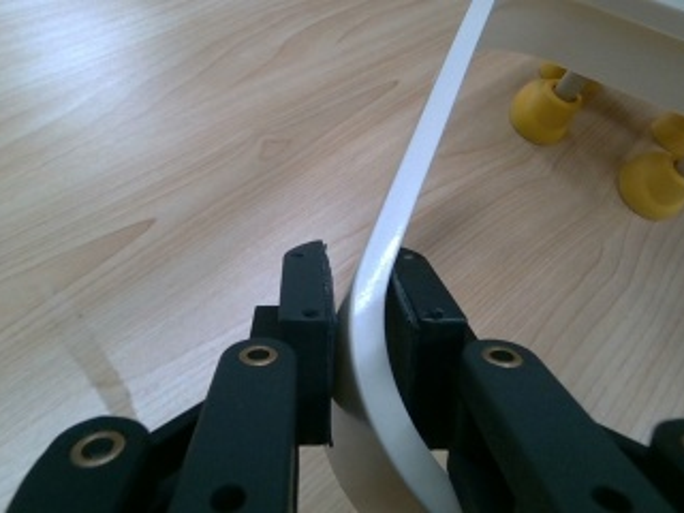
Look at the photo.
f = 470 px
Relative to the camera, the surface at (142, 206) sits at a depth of 20.7 cm.
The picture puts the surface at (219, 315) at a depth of 19.1 cm.
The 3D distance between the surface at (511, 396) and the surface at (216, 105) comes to 22.8 cm.
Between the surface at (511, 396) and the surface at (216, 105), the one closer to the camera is the surface at (511, 396).
